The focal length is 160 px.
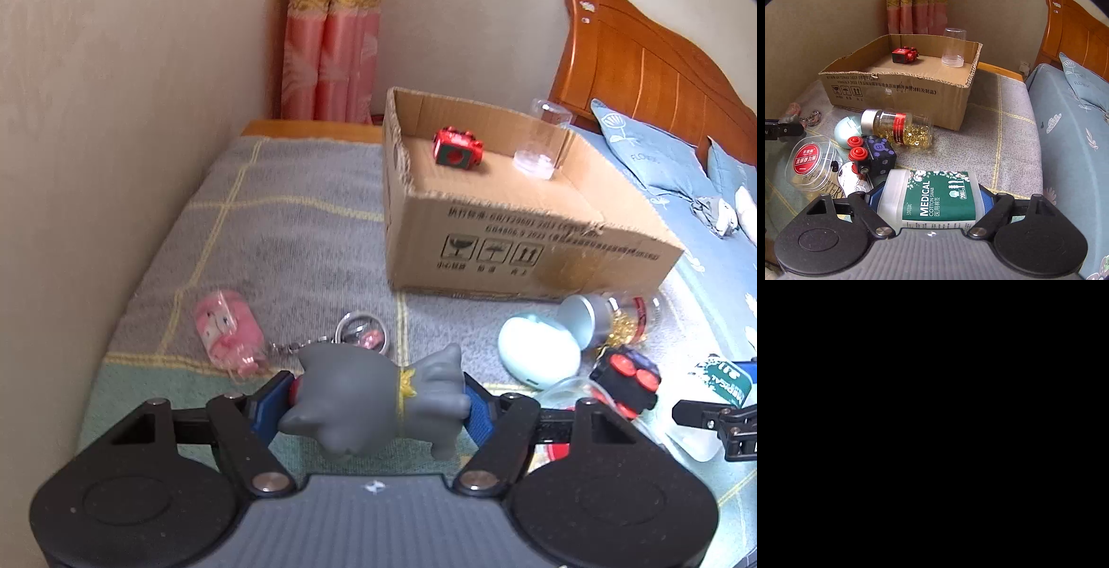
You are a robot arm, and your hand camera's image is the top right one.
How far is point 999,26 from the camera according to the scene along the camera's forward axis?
864 millimetres

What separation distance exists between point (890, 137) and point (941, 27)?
949 millimetres

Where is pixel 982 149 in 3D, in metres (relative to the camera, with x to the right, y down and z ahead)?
(0.070, 0.002, 0.215)

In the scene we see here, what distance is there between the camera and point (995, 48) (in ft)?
3.370

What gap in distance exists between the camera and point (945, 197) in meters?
0.109

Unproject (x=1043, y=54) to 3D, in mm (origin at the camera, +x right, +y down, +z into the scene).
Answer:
(786, -650, 777)

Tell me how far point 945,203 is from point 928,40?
390 millimetres

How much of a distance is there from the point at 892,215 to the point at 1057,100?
0.865 meters

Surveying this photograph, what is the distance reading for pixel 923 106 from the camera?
204 millimetres

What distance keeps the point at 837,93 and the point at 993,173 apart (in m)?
0.277

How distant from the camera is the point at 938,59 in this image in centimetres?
35.9

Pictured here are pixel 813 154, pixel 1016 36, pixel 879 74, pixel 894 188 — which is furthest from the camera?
pixel 1016 36

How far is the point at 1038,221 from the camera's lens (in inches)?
2.16

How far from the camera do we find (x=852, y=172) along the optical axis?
0.581 ft

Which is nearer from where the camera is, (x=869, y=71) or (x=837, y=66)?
(x=837, y=66)

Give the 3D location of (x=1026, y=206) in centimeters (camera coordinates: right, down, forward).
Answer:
(5.7, 3.5, 8.0)

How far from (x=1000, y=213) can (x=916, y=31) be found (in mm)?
792

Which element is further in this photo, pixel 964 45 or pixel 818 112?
pixel 964 45

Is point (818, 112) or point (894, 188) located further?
point (818, 112)

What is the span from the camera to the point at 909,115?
193 mm

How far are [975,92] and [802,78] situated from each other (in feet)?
1.490

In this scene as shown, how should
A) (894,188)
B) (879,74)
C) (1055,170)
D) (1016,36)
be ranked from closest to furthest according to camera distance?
(894,188)
(879,74)
(1055,170)
(1016,36)

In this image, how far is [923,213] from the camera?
9.9cm
